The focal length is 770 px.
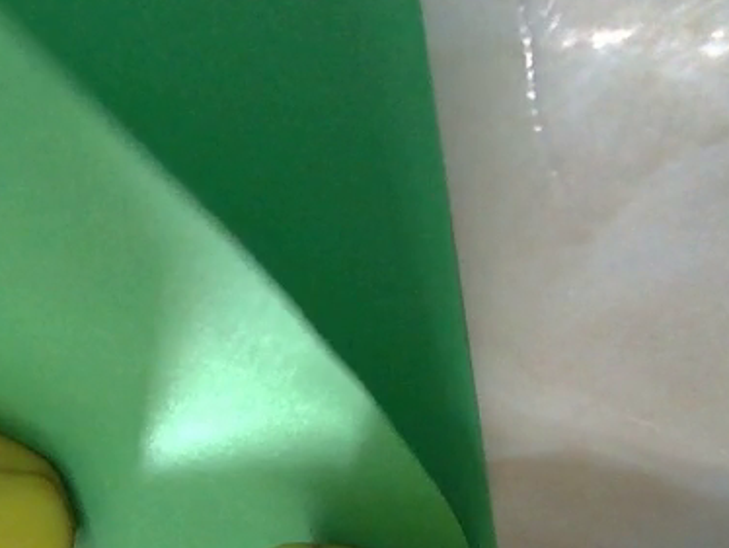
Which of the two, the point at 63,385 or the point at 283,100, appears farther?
the point at 63,385

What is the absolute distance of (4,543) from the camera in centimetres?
10.9

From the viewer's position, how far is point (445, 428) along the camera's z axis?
0.236ft

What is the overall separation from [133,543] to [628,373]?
0.258 ft

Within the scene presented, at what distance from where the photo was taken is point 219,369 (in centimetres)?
7.9

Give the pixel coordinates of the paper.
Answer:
(76, 170)

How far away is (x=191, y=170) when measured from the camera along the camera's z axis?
2.62 inches

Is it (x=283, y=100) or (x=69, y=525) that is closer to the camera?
(x=283, y=100)

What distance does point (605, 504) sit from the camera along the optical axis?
69 millimetres

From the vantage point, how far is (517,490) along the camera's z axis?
0.074m

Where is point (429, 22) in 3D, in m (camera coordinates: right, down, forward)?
(0.005, -0.021, 0.065)

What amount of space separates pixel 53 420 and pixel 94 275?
3.5 cm

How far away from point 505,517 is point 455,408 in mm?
13

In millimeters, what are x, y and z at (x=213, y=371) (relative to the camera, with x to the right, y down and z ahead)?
(-16, 10, 79)

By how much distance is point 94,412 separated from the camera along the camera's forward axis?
0.096 m

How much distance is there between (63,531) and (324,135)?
8.6cm

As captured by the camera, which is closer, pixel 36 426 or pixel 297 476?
pixel 297 476

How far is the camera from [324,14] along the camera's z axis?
6.3 centimetres
